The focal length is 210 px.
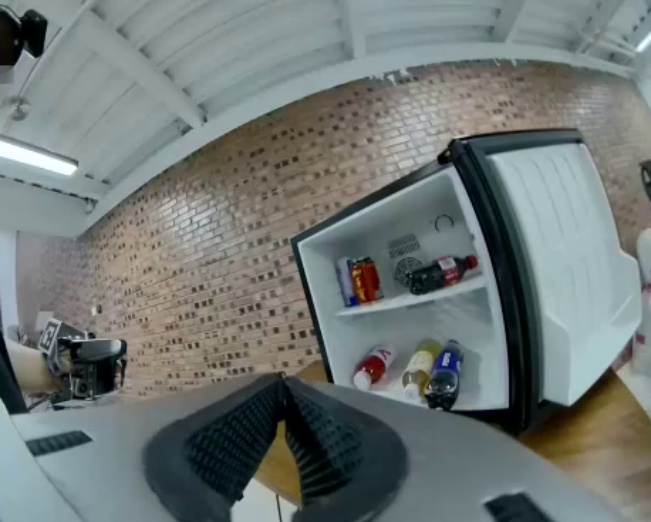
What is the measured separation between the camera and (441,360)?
1.424 ft

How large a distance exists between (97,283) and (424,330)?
9.943 feet

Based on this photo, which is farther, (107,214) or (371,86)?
(107,214)

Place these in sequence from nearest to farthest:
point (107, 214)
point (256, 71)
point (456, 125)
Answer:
point (456, 125) → point (256, 71) → point (107, 214)

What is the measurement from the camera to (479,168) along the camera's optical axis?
278 millimetres

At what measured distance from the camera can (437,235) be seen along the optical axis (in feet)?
1.83

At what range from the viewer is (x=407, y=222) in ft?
1.93

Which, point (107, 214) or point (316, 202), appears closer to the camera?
point (316, 202)

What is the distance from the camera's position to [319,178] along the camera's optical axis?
1.41 m

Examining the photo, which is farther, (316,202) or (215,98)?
(215,98)

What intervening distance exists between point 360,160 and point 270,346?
1.39 metres

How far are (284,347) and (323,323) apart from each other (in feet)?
3.11

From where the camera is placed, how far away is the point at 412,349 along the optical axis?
1.977 ft

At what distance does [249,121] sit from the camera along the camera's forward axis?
1.52 meters

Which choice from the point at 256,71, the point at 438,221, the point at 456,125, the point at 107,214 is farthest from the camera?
the point at 107,214

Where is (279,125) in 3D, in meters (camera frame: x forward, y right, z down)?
(1.476, -0.321, -1.037)

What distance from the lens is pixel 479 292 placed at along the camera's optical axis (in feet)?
1.64

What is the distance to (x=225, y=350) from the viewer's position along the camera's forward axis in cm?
140.4

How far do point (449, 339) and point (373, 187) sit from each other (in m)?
1.07

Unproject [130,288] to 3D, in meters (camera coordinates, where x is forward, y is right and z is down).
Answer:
(1.547, -1.861, 0.246)

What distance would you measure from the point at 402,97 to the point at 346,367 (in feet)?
5.87

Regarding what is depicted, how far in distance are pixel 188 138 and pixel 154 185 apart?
0.55m

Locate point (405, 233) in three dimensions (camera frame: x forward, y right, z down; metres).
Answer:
(0.603, 0.227, -0.076)
